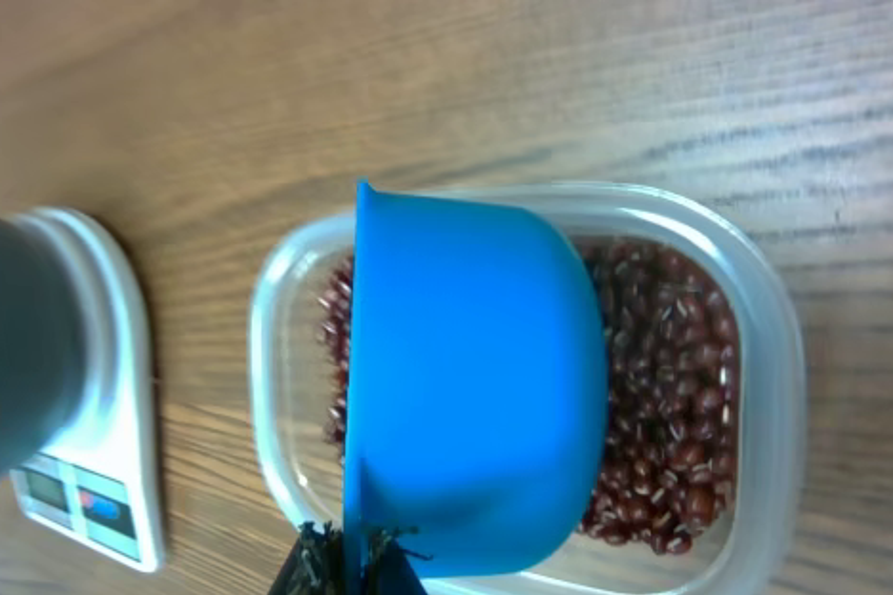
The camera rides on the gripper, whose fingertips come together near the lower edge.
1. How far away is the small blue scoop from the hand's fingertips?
The gap is 1.4 inches.
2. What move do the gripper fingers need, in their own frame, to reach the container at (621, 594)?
2.8 inches to the right, 2.4 inches down and 2.1 inches forward, gripper frame.
